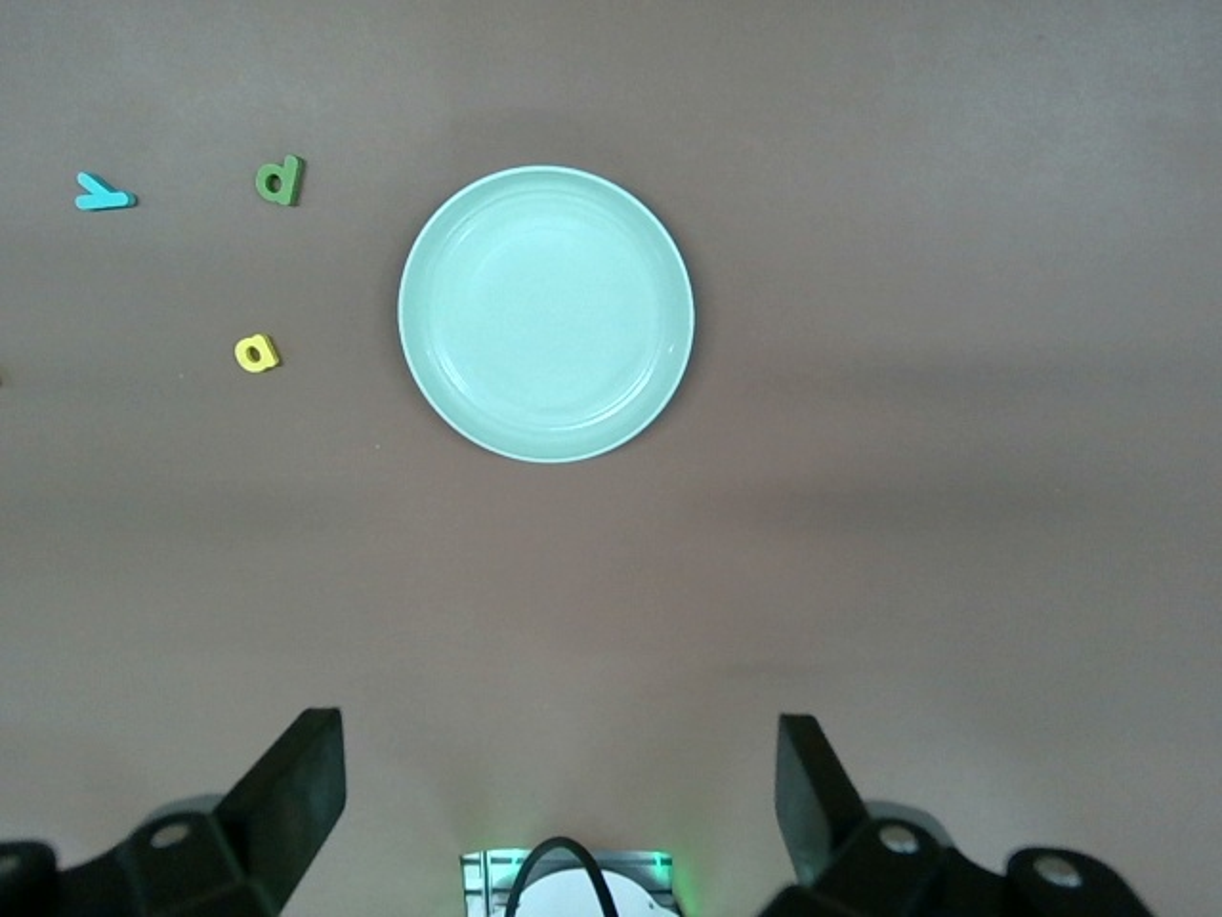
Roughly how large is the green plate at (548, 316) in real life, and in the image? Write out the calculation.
Real size ≈ 19.8 cm
Edges: (547, 167), (547, 461)
Size in pixels = 461 − 167 = 294 px
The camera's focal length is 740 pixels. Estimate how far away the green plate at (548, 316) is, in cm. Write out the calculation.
Distance = focal length × real size / size in pixels = 740 × 19.8 / 294 = 49.8 cm
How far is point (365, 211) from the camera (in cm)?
49.6
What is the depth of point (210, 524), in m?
0.573
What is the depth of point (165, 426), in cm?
54.6
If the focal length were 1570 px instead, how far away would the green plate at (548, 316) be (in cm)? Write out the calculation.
Distance = focal length × real size / size in pixels = 1570 × 19.8 / 294 = 105.7 cm
